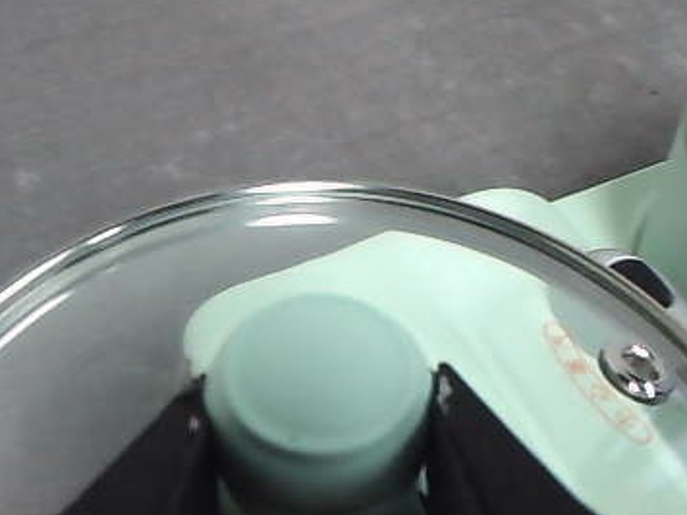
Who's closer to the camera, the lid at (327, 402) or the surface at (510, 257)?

the lid at (327, 402)

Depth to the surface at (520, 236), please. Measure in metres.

0.183 m

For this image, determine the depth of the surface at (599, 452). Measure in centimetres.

16.4 cm

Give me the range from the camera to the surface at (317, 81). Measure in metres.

0.540 m

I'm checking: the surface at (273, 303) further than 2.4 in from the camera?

yes

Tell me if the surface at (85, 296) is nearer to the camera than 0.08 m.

no

